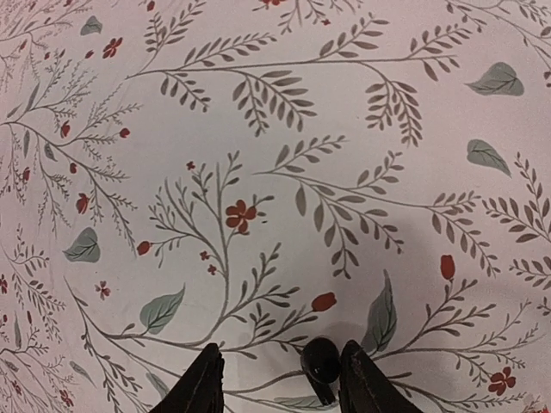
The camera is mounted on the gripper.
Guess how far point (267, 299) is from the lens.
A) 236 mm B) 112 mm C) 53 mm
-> B)
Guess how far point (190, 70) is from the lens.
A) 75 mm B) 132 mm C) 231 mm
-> B)
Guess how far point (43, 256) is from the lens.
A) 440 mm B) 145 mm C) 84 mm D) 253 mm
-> B)
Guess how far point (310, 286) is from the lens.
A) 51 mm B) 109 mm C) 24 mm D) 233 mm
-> B)
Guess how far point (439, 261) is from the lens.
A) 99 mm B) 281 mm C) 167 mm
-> A)
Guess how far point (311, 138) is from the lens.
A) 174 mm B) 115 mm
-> B)
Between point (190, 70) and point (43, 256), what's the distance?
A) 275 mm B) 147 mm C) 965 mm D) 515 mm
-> B)
